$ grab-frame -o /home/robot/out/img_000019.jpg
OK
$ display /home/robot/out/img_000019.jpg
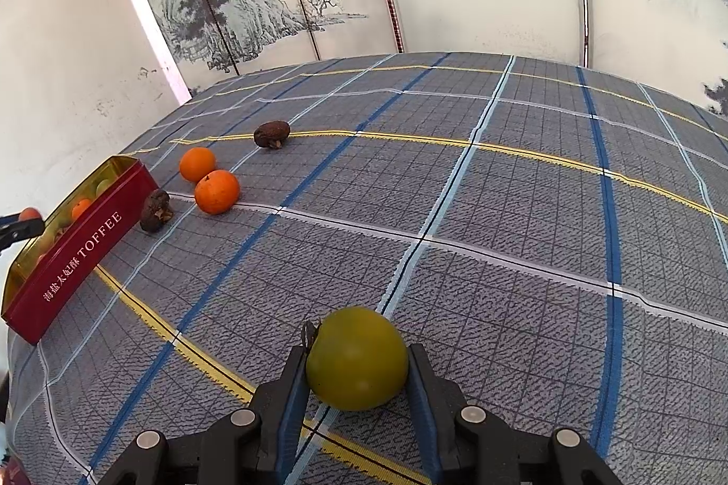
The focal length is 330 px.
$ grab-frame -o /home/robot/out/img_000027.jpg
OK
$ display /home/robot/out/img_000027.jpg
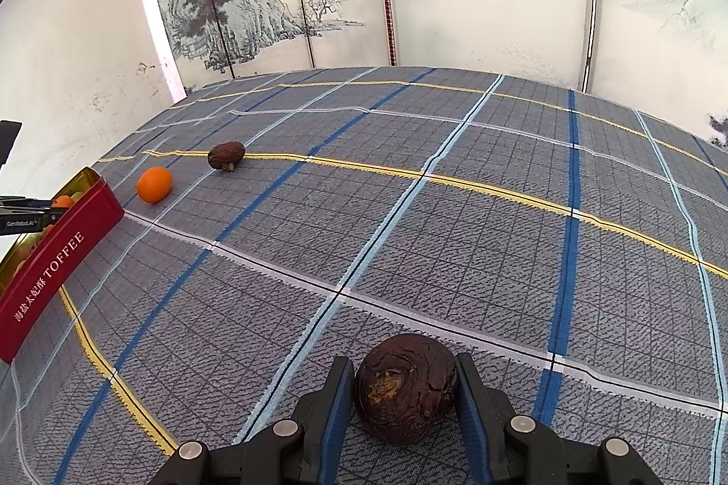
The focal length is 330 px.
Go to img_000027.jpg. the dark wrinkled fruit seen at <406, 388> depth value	9.7 cm
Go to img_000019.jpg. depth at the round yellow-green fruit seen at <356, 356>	9.7 cm
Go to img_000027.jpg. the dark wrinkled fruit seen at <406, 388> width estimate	3.9 cm
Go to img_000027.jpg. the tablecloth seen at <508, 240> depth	17.2 cm
